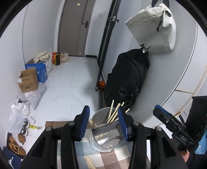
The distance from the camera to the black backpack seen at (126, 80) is 40.6 cm.
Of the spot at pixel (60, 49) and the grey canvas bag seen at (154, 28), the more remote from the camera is the spot at pixel (60, 49).
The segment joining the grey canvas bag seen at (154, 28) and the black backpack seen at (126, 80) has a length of 29.0 cm.
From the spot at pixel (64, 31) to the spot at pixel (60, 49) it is 58.5 cm.
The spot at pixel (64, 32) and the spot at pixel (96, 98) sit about 204.1 cm from each other.
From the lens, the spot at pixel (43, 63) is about 97.4 cm away.
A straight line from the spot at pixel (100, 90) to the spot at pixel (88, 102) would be 25.9 cm long.
